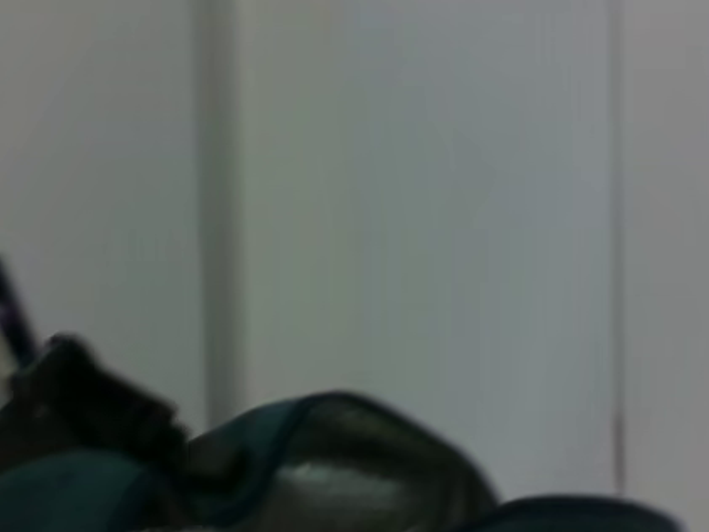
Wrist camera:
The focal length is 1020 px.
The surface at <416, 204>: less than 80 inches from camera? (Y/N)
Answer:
Y
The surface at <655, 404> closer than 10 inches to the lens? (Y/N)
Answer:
N
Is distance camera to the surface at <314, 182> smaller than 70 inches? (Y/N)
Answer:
Y
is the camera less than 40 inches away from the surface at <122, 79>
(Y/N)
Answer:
N
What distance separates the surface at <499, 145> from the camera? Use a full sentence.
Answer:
The image puts the surface at <499, 145> at a depth of 28.7 inches.
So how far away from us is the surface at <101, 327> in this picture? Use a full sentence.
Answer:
The scene depth at the surface at <101, 327> is 55.1 inches.
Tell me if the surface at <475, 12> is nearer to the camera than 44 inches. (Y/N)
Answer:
Y
